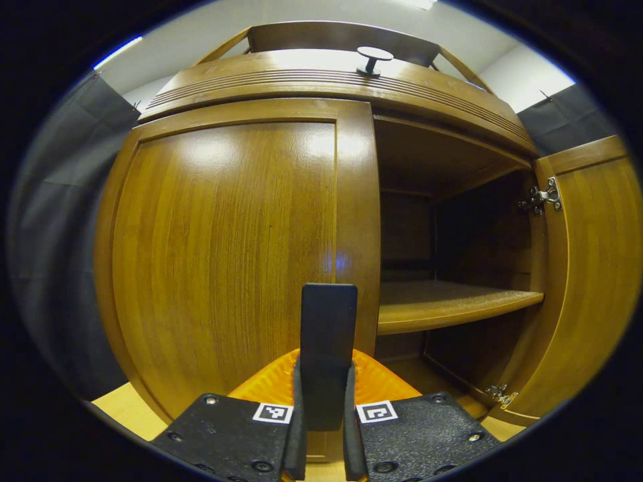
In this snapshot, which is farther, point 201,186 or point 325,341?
point 201,186

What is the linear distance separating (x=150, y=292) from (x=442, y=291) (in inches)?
15.07

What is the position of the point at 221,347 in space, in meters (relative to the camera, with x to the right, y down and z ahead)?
(-0.077, 0.093, 0.133)

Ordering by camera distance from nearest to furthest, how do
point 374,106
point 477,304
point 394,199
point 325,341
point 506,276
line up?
point 325,341 < point 374,106 < point 477,304 < point 506,276 < point 394,199

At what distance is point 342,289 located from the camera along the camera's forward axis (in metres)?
0.109

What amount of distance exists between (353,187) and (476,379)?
1.546 ft

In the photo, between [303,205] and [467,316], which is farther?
[467,316]

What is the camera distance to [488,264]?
0.304 metres

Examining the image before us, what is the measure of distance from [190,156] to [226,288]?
126 millimetres

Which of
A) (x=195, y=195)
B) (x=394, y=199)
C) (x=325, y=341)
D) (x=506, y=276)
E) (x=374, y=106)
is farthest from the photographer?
(x=394, y=199)

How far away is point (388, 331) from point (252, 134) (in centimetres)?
22.1

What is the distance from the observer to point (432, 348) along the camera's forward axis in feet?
1.538

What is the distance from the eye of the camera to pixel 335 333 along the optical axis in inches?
4.14

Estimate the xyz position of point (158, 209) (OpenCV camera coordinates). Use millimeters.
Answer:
(-134, -30, 137)

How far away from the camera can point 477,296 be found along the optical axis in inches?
9.10

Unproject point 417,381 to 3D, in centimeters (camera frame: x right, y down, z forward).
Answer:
(23.4, 39.0, 37.7)

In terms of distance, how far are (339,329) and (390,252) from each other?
0.430 meters

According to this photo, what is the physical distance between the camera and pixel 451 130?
0.174 metres

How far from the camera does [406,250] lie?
509 mm

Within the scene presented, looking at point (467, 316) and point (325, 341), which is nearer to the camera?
point (325, 341)

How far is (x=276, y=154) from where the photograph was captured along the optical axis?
0.483 ft

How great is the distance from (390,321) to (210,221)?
6.89 inches

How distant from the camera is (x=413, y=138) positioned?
0.205 metres
